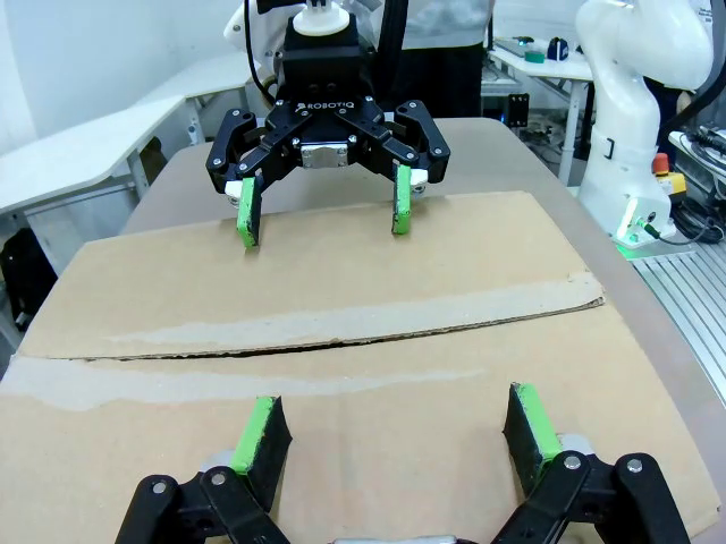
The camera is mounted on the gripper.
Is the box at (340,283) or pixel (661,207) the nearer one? the box at (340,283)
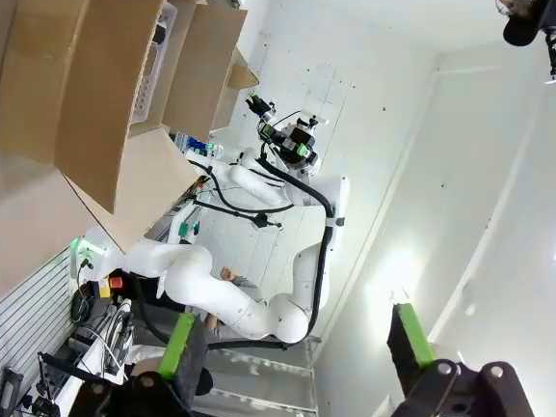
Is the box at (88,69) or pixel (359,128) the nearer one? the box at (88,69)
